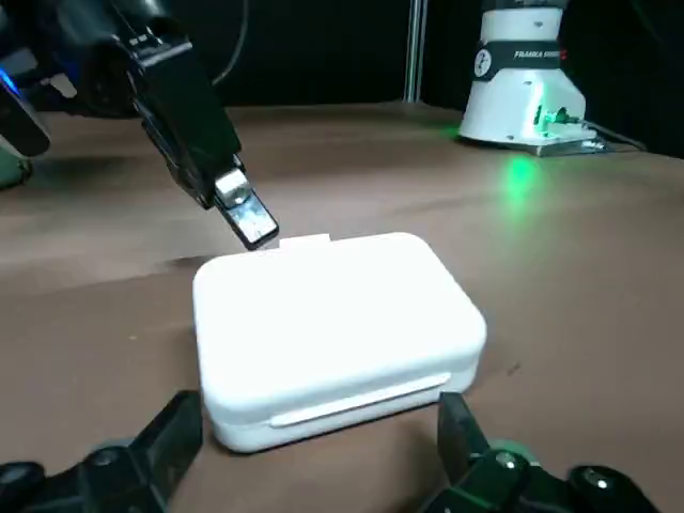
- the box at (337,326) how wide
Measure in millimetres.
- 104 mm
- Please tell me the depth of the box at (337,326) as seen from the camera. Measure in millimetres.
- 151 mm
